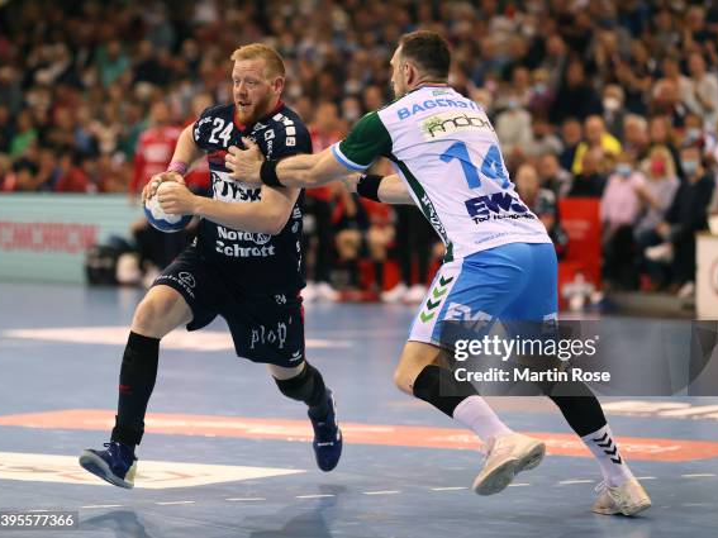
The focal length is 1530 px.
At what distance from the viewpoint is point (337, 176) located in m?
7.04

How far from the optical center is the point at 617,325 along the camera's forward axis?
1696 centimetres

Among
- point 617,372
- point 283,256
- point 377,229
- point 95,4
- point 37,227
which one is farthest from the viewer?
point 95,4

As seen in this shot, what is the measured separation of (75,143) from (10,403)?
1637 centimetres

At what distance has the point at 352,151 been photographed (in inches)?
272

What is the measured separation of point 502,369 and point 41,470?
2601 mm

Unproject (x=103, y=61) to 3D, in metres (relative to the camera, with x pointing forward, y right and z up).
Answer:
(29.80, -4.97, 4.04)

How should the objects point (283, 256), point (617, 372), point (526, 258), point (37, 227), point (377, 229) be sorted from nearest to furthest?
1. point (526, 258)
2. point (283, 256)
3. point (617, 372)
4. point (377, 229)
5. point (37, 227)

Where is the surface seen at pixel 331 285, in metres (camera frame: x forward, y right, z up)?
(21.10, -0.38, -0.23)

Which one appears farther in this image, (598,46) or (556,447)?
(598,46)

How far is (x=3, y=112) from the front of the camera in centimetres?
2881

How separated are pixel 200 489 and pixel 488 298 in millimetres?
1887

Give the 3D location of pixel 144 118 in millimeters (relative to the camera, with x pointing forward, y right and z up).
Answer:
(26699, -3727, 2624)

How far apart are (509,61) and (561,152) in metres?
2.89

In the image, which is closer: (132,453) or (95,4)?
(132,453)

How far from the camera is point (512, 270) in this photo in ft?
22.5

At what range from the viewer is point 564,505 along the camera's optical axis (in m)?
7.33

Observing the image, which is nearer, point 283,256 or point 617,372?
point 283,256

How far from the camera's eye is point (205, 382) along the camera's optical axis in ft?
40.7

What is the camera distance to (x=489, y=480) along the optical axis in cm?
649

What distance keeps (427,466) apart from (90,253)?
1598 cm

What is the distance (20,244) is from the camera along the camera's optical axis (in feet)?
83.4

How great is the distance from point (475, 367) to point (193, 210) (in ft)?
5.27
